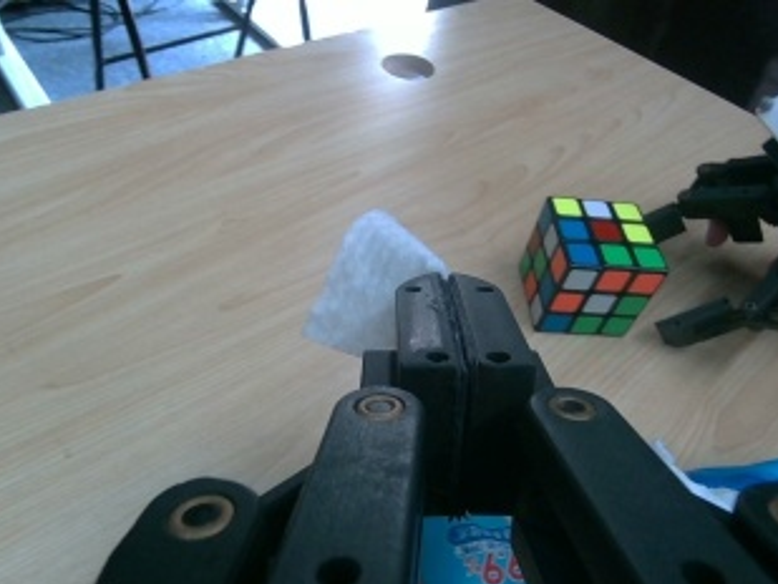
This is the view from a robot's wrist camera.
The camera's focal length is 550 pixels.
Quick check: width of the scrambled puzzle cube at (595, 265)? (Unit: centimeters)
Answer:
8.0
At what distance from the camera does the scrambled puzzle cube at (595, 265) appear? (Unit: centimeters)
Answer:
27.8
